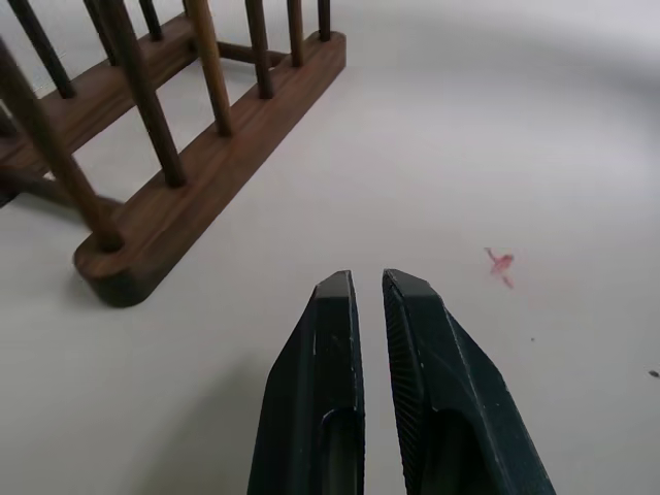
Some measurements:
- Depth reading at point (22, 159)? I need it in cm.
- 18.2 cm
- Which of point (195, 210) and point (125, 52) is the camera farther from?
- point (195, 210)
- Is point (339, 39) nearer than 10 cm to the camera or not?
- nope
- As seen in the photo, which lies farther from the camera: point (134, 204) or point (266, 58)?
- point (266, 58)
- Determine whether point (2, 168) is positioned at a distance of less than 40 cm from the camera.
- yep
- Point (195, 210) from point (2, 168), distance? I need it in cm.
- 9.3 cm
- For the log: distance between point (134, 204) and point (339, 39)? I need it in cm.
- 16.6 cm
